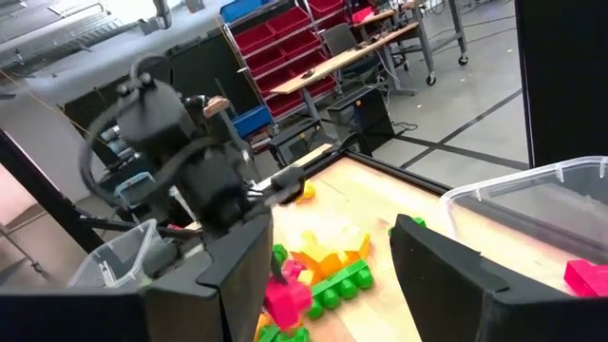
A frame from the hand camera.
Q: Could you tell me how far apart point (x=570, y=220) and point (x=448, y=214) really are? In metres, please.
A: Approx. 0.167m
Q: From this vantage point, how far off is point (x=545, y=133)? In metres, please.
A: Approx. 1.481m
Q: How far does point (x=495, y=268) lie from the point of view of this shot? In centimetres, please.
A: Approx. 6.8cm
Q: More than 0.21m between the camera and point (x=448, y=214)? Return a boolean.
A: True
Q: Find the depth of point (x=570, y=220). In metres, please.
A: Approx. 0.382m
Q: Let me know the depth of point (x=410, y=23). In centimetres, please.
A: Approx. 354.0cm
